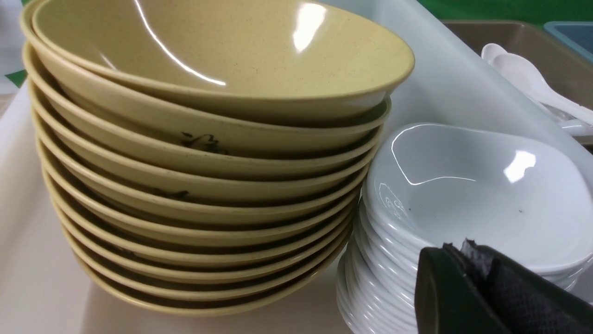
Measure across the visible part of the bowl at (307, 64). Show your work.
Actual size ≈ 18.4 cm
Edge pixels: (60, 55), (413, 66)
Apparent size = √((413 − 60)² + (66 − 55)²) = 353 px
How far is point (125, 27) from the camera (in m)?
0.30
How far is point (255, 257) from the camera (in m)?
0.23
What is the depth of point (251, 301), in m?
0.26
